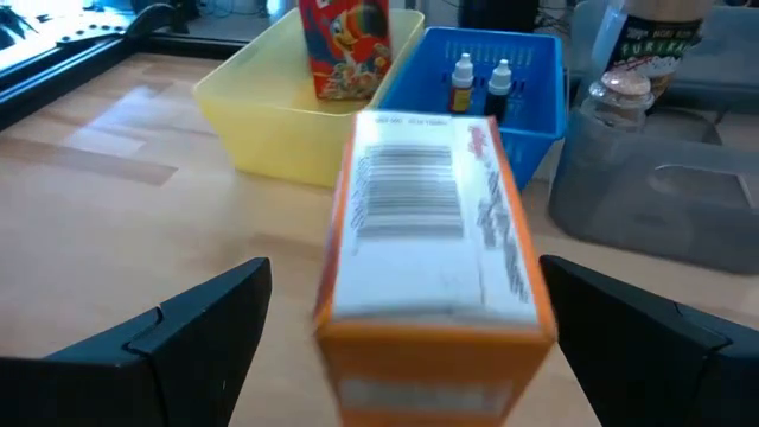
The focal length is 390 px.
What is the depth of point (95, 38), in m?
0.457
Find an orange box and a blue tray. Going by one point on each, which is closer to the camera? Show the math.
Orange box: pixel (435, 332), depth ≈ 6.4 cm
Blue tray: pixel (525, 150), depth ≈ 23.3 cm
Depths: 6.4 < 23.3
Closer to the camera: orange box
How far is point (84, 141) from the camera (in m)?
0.342
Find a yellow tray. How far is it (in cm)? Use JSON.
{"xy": [282, 129], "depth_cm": 25.0}
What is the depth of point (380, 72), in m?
0.346
